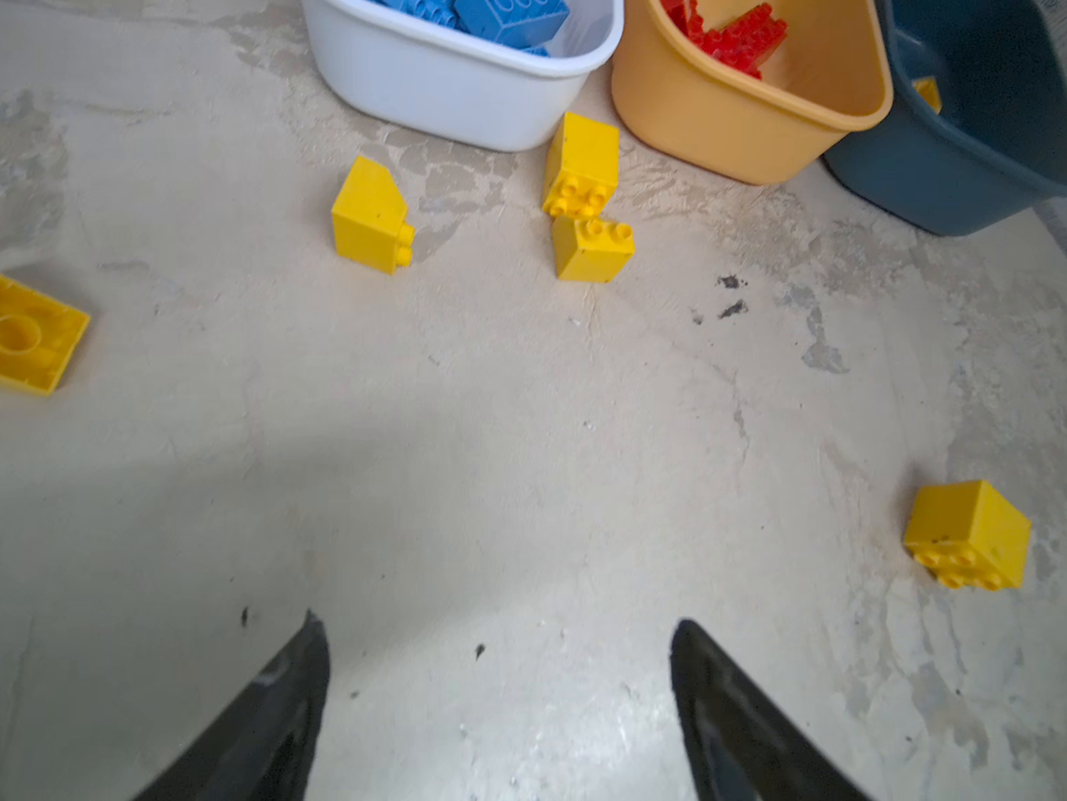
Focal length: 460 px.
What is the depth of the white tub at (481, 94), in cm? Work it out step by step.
Physical span ≈ 13.8 cm
Opposite edges: (319, 68), (596, 68)
Apparent span = 596 − 319 = 277 px
Distance = focal length × physical span / apparent span = 460 × 13.8 / 277 = 22.9 cm
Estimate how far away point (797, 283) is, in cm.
29.4
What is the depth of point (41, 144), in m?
0.203
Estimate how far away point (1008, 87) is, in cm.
36.7
